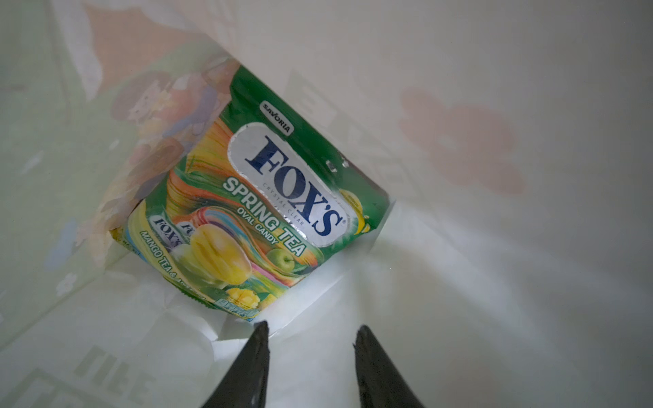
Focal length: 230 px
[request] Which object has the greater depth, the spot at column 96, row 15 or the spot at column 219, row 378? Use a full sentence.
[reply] Out of the spot at column 96, row 15 and the spot at column 219, row 378, the one further from the camera is the spot at column 219, row 378.
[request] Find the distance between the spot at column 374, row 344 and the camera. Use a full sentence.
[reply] The spot at column 374, row 344 sits 7.6cm from the camera.
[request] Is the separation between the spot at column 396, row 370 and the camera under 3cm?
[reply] No.
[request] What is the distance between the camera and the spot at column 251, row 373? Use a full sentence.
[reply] Judging by eye, the spot at column 251, row 373 is 6.7cm from the camera.
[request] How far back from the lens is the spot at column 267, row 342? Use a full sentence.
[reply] The photo places the spot at column 267, row 342 at a depth of 9.1cm.
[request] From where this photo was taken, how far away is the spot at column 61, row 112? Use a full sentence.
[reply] Relative to the camera, the spot at column 61, row 112 sits at a depth of 7.0cm.
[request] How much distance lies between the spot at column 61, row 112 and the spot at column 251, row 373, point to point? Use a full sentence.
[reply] distance from the spot at column 61, row 112 to the spot at column 251, row 373 is roughly 9.5cm
